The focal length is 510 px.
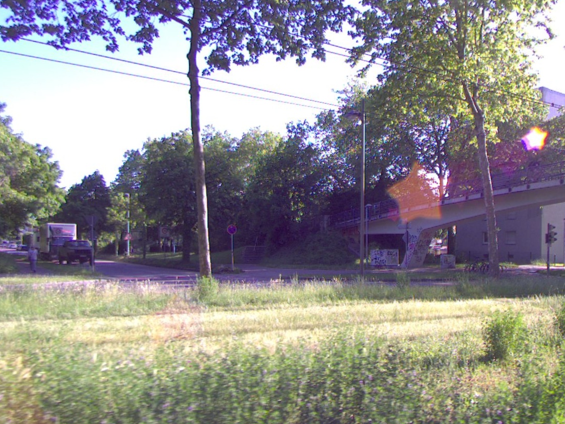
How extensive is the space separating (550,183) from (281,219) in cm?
2394

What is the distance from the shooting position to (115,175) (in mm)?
81654

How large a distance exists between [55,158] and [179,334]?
44768 millimetres

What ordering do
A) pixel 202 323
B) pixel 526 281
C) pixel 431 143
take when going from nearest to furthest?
pixel 202 323
pixel 526 281
pixel 431 143

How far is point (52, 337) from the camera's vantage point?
7.55 m

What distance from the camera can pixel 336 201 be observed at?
53197 mm

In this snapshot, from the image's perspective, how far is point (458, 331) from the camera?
305 inches

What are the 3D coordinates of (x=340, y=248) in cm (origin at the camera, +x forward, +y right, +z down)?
(4066, 472, 280)

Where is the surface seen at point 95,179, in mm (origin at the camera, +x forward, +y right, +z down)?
(71915, -25028, -4110)

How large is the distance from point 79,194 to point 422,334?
69.5 meters

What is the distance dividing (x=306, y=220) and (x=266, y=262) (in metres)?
9.40

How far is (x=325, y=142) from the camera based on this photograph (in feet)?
180

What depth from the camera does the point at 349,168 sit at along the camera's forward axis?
43.6m

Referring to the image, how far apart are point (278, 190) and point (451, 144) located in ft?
49.3

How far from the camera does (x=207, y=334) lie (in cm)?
788

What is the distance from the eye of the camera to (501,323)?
20.8 ft

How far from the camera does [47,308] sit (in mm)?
10528

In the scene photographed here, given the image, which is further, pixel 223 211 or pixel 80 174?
pixel 80 174

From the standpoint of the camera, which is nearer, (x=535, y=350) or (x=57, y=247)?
(x=535, y=350)

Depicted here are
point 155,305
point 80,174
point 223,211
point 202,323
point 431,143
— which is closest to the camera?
point 202,323

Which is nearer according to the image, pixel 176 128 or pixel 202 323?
pixel 202 323

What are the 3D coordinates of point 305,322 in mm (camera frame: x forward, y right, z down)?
(9059, 427, 1896)

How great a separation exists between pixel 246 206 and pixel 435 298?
109 ft
